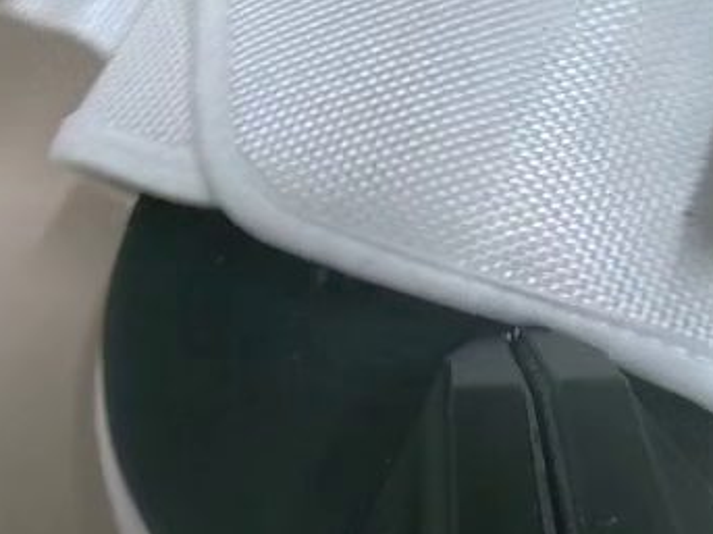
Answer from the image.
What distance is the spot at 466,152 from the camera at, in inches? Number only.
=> 4.0
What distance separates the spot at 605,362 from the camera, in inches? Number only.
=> 3.1
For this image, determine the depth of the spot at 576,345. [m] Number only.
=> 0.084
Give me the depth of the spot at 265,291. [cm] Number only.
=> 10.9
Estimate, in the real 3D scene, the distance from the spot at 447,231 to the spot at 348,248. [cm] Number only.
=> 1.3
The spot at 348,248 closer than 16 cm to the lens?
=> yes
